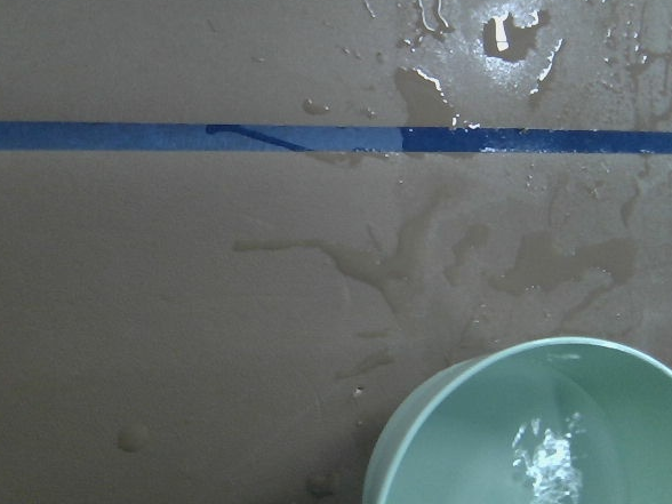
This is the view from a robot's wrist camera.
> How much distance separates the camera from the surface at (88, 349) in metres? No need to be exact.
0.18
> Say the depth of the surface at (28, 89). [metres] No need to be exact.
0.18
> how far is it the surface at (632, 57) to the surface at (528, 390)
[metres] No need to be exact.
0.16
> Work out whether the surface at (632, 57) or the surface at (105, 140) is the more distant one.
surface at (632, 57)
